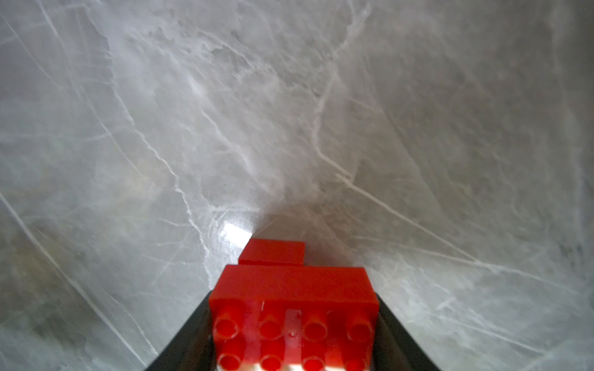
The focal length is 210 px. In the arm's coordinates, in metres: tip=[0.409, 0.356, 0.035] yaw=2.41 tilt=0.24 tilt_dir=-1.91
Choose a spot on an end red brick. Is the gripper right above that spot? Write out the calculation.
End red brick: at (292, 298)
Where the gripper would land: (296, 303)
Gap right in the picture ≈ -0.001 m
Gap up in the picture ≈ 0.014 m
Picture right, in the arm's axes = (cos(yaw), sin(yaw)) = (cos(2.41), sin(2.41)) = (-0.744, 0.668)
Picture up, in the arm's axes = (-sin(yaw), cos(yaw)) = (-0.668, -0.744)
Move = gap right · picture right + gap up · picture up = -0.001 · (-0.744, 0.668) + 0.014 · (-0.668, -0.744) = (-0.009, -0.011) m
Goal = tip + move = (0.409, 0.356) + (-0.009, -0.011) = (0.400, 0.345) m
Distance to move = √((-0.009)² + (-0.011)²) = 0.014 m
Lined up (within 0.02 m)? 0.014 < 0.02, so yes
